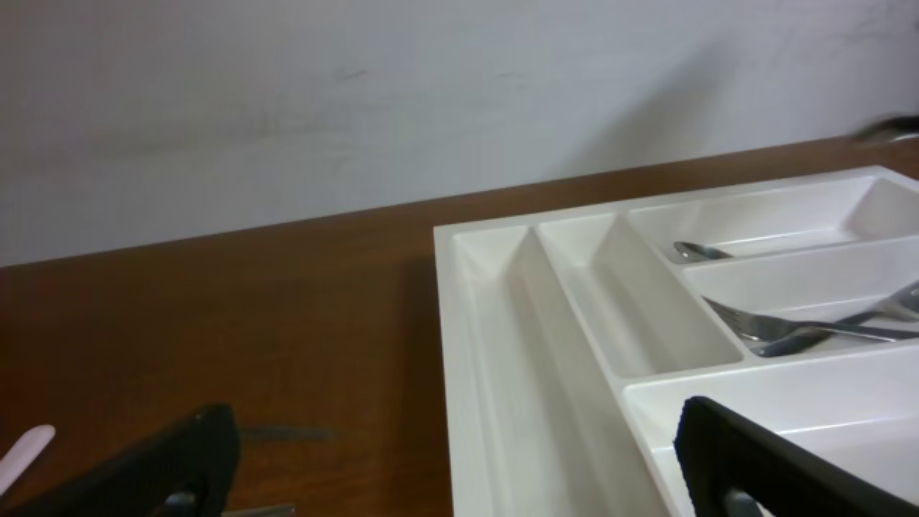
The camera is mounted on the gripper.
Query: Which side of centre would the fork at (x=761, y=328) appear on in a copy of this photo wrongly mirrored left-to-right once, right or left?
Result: left
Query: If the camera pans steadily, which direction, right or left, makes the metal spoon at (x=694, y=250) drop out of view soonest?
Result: left
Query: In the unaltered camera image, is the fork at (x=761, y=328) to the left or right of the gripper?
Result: right
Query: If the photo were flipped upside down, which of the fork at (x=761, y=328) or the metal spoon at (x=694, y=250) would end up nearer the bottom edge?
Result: the metal spoon
